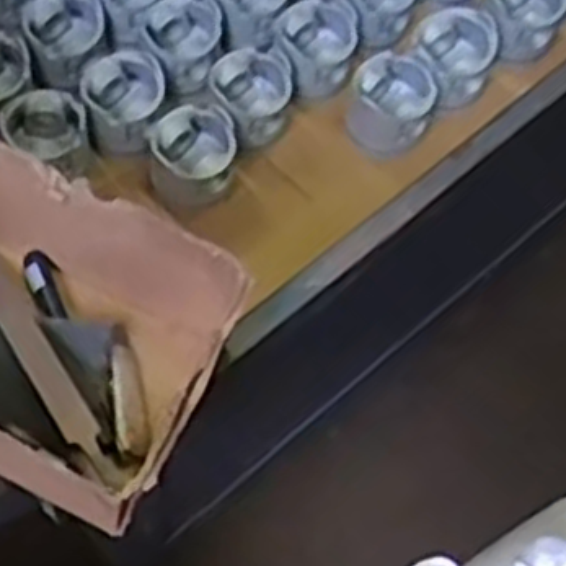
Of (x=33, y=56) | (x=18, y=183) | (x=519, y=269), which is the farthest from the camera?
(x=519, y=269)

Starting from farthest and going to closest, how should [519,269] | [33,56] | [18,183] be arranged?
1. [519,269]
2. [33,56]
3. [18,183]

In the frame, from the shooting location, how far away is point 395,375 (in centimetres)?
141.2

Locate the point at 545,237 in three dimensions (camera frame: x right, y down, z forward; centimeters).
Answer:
(37.8, -6.4, 173.2)

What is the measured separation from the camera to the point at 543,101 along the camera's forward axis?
2.671 feet

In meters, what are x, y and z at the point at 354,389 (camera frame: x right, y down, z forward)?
(0.085, 0.126, 1.379)

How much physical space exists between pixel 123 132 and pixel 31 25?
185 millimetres

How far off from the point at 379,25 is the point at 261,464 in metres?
0.51

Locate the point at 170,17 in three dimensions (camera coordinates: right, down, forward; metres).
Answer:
(-0.126, -0.294, 1.300)

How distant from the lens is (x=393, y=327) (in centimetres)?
140.7

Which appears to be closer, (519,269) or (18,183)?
(18,183)

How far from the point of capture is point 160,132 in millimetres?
1249

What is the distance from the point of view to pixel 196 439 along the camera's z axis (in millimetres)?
1168

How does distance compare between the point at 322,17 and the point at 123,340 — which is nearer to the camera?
the point at 123,340

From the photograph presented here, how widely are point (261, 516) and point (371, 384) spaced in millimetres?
216

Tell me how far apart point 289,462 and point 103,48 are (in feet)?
1.68

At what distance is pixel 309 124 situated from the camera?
4.346ft

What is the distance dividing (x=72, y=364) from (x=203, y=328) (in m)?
0.09

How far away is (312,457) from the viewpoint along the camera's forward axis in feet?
4.41

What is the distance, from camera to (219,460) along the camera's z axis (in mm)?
1196

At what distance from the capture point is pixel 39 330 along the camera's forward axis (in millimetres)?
670

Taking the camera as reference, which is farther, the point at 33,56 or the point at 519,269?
the point at 519,269

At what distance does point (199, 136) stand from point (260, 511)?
42.2 cm
